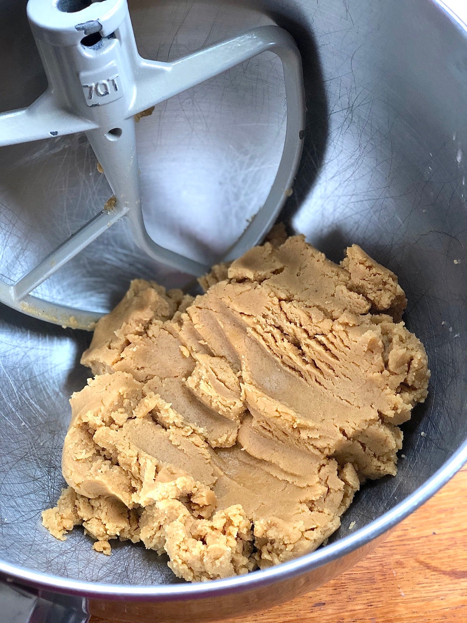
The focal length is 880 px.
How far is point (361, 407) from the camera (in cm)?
36.6
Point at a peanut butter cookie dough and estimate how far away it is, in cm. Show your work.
Position in the image: (241, 410)
Edge pixels: (55, 535), (403, 298)
Size in pixels = √((403 - 55)² + (535 - 298)²) = 421 px
True size ≈ 18.0 cm
Depth = focal length · true size / size in pixels = 880 · 18.0 / 421 = 37.6 cm
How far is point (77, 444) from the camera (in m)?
0.372
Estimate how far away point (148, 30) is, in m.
0.388
